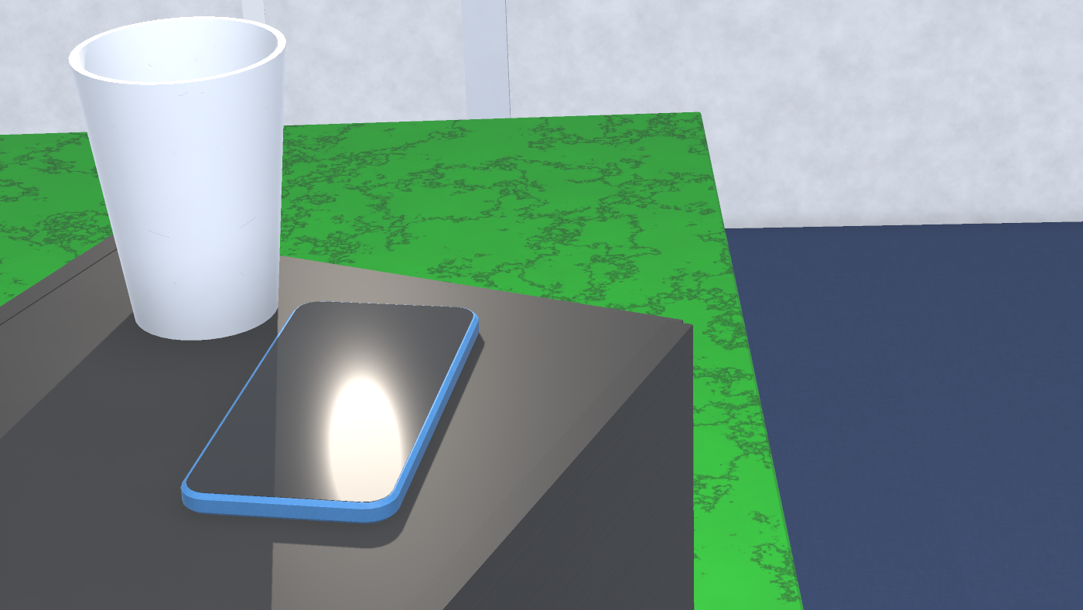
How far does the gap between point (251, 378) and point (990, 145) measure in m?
3.432

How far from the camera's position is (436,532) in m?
0.712

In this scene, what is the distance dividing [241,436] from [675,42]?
10.871 feet

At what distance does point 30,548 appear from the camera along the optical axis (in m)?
0.712

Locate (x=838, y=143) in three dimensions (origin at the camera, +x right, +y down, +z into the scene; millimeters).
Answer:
(569, -309, 4086)

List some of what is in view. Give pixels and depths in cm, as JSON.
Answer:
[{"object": "phone", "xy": [335, 414], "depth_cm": 77.4}]

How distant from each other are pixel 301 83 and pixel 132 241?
10.719 ft

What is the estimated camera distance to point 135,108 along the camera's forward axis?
0.801 meters

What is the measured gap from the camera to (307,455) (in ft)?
2.449

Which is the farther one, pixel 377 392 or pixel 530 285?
pixel 530 285

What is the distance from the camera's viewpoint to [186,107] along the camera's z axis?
31.51 inches

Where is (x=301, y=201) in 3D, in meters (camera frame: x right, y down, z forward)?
(-0.209, -0.090, 1.855)

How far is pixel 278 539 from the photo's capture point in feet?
2.335

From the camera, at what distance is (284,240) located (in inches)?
70.01

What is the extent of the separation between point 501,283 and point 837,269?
2.365 meters

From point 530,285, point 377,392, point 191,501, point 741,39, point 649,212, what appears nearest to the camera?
point 191,501

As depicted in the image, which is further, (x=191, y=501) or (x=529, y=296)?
(x=529, y=296)

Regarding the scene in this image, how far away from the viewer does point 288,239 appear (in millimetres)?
1780
